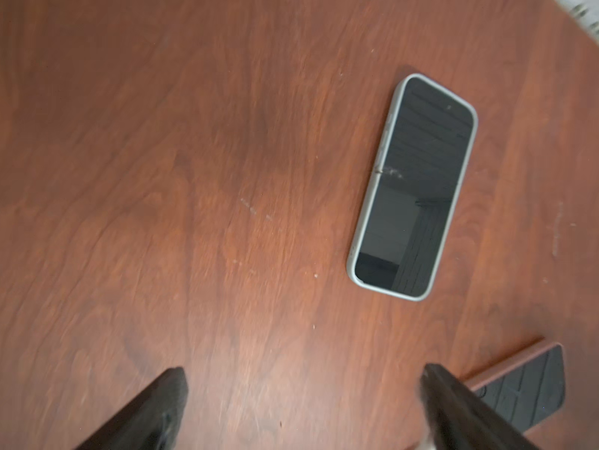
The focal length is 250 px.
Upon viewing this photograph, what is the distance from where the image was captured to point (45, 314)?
142mm

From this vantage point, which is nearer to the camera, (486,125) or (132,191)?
(132,191)

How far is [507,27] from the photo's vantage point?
0.224 m

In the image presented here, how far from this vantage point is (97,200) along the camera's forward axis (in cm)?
14.6

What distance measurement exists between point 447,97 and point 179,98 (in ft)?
0.641

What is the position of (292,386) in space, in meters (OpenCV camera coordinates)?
(-0.004, 0.112, 0.184)

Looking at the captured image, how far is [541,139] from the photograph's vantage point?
0.801 ft

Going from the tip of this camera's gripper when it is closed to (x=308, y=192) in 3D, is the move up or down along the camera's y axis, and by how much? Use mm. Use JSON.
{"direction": "up", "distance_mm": 74}

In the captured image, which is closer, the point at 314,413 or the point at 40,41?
the point at 40,41

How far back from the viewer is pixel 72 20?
0.455 ft

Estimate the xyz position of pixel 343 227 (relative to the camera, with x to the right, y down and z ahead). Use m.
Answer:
(0.033, 0.002, 0.189)

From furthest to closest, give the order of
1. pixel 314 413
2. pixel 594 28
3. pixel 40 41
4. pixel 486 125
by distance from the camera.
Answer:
1. pixel 594 28
2. pixel 486 125
3. pixel 314 413
4. pixel 40 41

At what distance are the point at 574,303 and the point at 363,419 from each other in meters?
0.277

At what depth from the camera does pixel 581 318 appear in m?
0.279

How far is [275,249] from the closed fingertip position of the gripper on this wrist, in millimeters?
91

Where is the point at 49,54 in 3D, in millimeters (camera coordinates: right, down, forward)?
(-130, -83, 137)

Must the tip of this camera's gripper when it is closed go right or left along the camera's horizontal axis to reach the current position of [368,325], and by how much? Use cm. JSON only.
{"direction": "right", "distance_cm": 5.3}

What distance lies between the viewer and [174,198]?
6.16 inches

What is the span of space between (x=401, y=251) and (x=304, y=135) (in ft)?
0.358

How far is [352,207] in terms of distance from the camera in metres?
0.190

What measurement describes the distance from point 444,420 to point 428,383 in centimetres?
1.1

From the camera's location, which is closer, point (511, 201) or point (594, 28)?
point (511, 201)

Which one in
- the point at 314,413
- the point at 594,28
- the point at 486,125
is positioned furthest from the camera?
the point at 594,28

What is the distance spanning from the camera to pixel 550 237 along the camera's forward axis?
10.06 inches

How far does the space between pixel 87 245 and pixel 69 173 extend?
3.7 cm

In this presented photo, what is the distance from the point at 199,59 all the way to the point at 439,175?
0.187 meters

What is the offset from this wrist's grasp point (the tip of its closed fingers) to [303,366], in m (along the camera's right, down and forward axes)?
(0.000, 0.046, 0.091)
